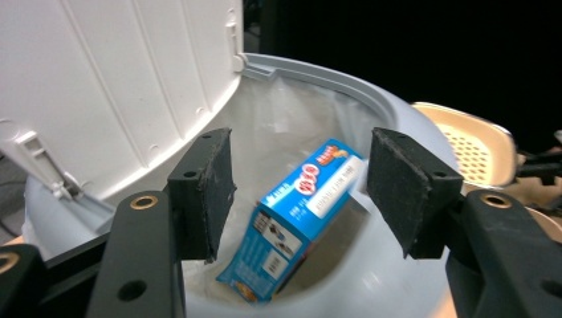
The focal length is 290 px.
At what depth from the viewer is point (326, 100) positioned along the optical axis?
22.0 cm

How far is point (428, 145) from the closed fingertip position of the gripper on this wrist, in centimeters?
8.2

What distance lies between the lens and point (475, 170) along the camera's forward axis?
0.346 m

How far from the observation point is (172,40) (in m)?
0.167

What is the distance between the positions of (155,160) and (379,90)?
149mm

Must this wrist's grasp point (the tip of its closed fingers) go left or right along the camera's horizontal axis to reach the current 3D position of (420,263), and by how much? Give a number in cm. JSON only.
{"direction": "right", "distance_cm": 4.3}

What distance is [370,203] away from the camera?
4.71 inches

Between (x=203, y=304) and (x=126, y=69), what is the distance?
0.395 ft

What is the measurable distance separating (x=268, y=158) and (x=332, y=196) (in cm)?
10.2

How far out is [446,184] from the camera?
7.2 centimetres

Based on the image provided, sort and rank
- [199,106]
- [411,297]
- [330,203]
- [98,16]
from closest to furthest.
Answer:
[411,297]
[98,16]
[330,203]
[199,106]

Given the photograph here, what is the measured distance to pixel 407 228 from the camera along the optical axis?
0.082m

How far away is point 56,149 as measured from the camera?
0.123m

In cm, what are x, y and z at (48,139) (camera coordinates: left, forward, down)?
(9.8, 12.0, -0.8)

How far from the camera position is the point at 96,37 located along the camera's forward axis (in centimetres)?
12.8

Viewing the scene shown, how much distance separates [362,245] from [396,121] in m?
0.085

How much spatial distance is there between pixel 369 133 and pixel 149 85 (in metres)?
0.146

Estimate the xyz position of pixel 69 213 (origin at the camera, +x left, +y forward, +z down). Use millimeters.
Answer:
(86, 116, 22)

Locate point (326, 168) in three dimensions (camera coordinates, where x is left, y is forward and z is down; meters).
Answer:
(-0.031, 0.198, 0.007)

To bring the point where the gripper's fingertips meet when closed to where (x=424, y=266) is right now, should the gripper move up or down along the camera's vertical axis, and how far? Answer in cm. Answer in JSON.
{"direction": "down", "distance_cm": 3.8}

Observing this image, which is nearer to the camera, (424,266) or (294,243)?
(424,266)

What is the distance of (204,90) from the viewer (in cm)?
20.2

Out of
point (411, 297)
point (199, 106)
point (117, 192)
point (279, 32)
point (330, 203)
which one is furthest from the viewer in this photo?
point (279, 32)

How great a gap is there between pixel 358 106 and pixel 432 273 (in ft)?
0.420

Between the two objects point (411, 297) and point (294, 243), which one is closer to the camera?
point (411, 297)

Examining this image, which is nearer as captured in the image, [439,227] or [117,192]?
[439,227]

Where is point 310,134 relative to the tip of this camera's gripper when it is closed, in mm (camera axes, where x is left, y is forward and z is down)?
(-15, 134, -23)
